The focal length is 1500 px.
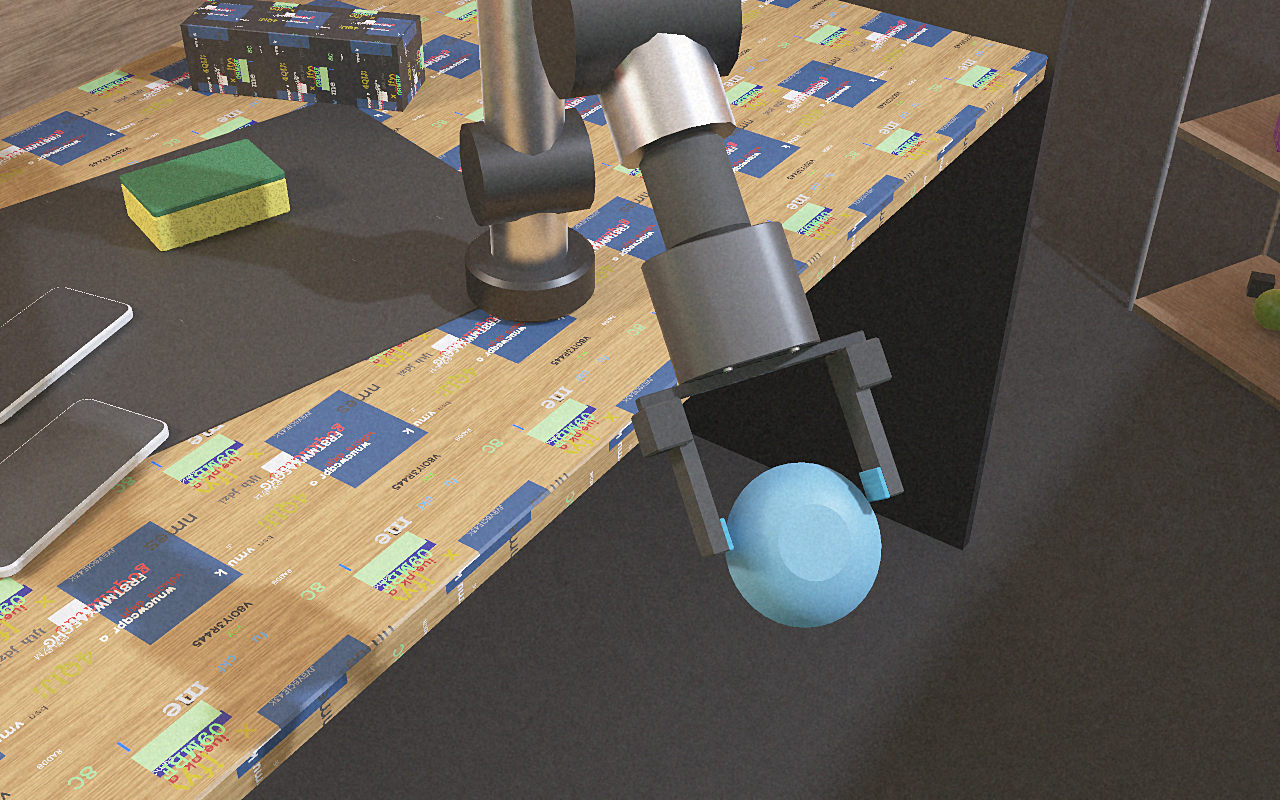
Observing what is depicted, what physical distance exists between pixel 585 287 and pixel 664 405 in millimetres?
461

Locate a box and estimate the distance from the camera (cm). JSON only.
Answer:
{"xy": [305, 53], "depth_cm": 138.5}

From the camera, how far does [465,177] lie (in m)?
1.110

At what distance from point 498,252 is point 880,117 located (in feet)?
1.523

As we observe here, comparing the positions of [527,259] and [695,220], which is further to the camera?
[527,259]

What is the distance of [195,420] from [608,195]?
422 millimetres

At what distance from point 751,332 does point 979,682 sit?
1.169 metres

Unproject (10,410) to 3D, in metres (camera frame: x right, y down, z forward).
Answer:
(-0.429, 0.007, 1.022)

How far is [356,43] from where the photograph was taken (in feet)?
4.490

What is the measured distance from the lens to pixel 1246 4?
336.6cm

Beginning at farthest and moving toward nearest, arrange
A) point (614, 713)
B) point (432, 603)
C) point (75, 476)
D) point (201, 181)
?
point (614, 713) > point (201, 181) > point (75, 476) > point (432, 603)

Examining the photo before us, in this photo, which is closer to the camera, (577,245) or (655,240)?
(577,245)

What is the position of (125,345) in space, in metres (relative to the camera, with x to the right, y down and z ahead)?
(-0.376, -0.040, 1.094)

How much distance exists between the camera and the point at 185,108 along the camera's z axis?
1.403 meters

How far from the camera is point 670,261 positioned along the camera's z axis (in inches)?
27.11

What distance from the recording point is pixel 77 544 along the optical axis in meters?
0.928

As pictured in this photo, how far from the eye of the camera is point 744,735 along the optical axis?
1678 mm

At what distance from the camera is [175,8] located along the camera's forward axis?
1.638 metres
